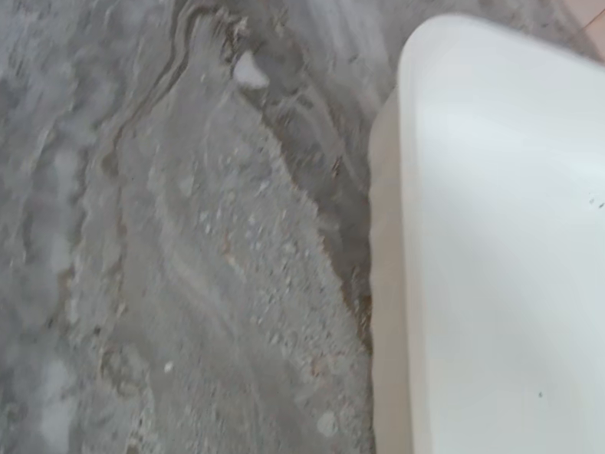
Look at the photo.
Input: Is it more than 10 centimetres from the camera to the spot at pixel [346, 32]? Return JSON.
Output: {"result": true}
Input: What's the distance to the spot at pixel [561, 368] from the camera position? (Unit: cm) Return JSON.
Output: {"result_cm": 28.4}
Input: How far back from the lens is the spot at pixel [25, 424]? (Unit: cm) Return JSON.
Output: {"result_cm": 20.0}
Input: What's the as-the-crow-flies distance from the spot at pixel [561, 368] to the spot at pixel [346, 32]? (Unit: cm) Return JSON.
Output: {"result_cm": 22.7}
Input: Estimate the distance from the camera to the spot at pixel [58, 34]. (Unit: cm) Return JSON.
Output: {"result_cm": 25.4}
Input: Looking at this photo, what's the depth of the spot at pixel [547, 432]? (Unit: cm) Return JSON.
Output: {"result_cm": 26.6}
Input: What is the distance between the camera and the spot at pixel [281, 16]? (Unit: cm) Return JSON.
Output: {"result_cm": 30.1}
